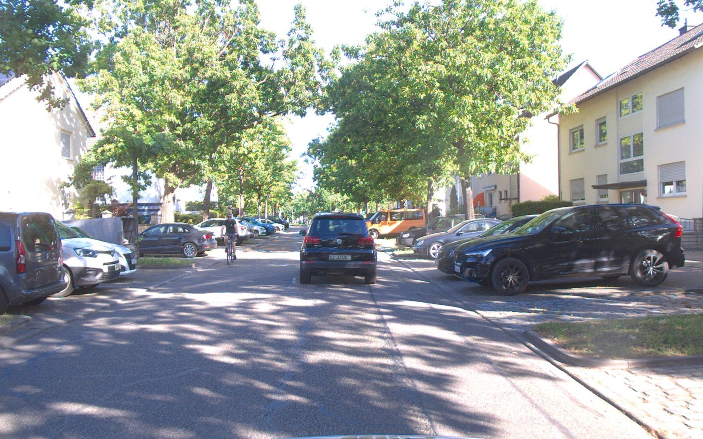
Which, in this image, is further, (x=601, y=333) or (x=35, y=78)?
(x=35, y=78)

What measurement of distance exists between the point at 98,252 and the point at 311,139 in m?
35.1

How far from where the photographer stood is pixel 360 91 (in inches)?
1222

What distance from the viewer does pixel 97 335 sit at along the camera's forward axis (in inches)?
329

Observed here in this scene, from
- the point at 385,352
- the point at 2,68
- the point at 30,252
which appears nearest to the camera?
the point at 385,352

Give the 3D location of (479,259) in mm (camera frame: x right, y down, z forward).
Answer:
(2461, 825, 11872)

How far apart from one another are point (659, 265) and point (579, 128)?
22841mm

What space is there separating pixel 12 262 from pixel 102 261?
303 cm

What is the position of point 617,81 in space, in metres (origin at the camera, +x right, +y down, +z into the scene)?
(12.38, -6.12, 28.10)

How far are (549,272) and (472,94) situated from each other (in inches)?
549

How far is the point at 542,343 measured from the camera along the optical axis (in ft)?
24.5

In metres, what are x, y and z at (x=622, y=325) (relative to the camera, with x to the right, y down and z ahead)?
(3.39, 1.34, 7.57)

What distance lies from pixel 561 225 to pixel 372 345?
20.8 ft

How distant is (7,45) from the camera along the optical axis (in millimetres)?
7242

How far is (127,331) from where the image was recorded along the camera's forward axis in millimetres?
8479

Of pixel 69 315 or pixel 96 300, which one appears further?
pixel 96 300

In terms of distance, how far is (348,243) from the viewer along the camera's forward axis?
1313 centimetres

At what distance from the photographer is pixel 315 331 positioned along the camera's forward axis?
8089mm

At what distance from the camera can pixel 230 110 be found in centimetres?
2907

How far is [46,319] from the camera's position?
32.3 ft

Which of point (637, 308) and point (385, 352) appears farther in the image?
point (637, 308)

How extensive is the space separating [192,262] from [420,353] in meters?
15.7

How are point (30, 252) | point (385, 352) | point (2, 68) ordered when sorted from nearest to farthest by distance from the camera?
1. point (385, 352)
2. point (2, 68)
3. point (30, 252)
